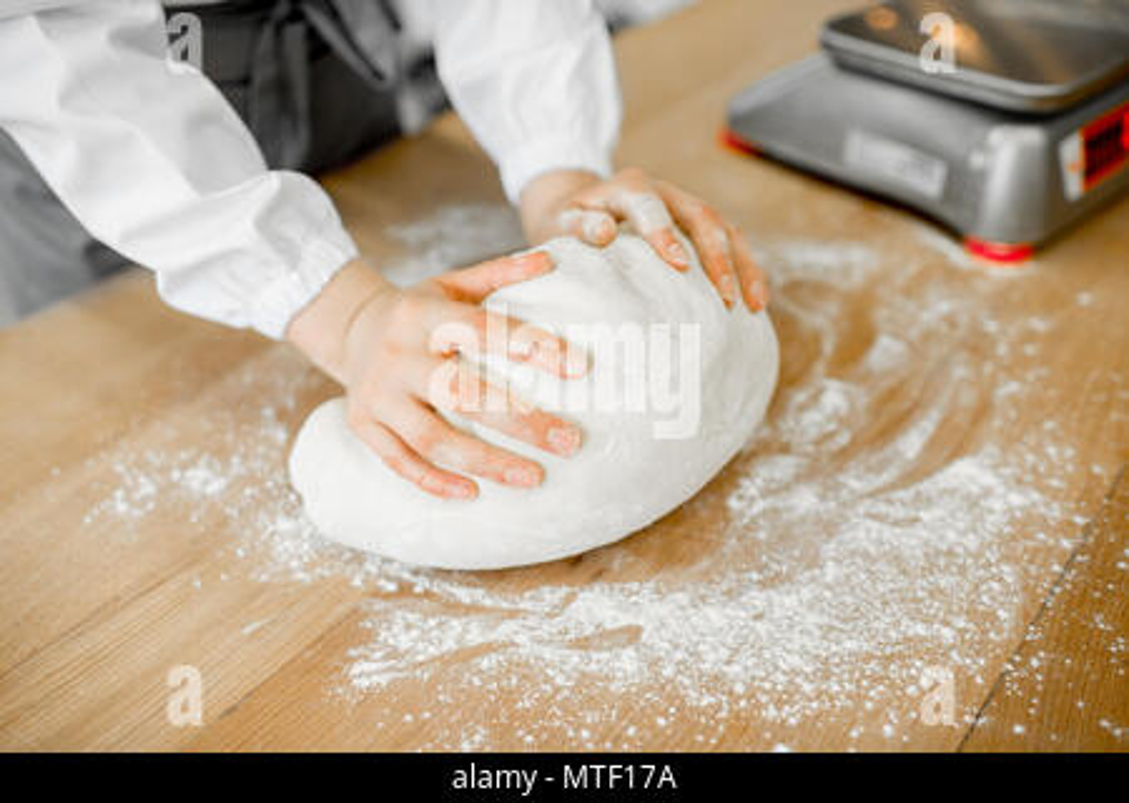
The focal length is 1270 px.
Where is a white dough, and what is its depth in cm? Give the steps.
Pixel: (613, 430)
Endpoints: (337, 540), (763, 319)
Span in pixels = √((763 - 337)² + (540 - 319)²) = 480 px
Actual span ≈ 30.0 cm
Depth = focal length × actual span / span in pixels = 1270 × 30.0 / 480 = 79.4 cm
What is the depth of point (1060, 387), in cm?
91.4
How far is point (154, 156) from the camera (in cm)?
79.9
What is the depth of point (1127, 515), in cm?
81.8
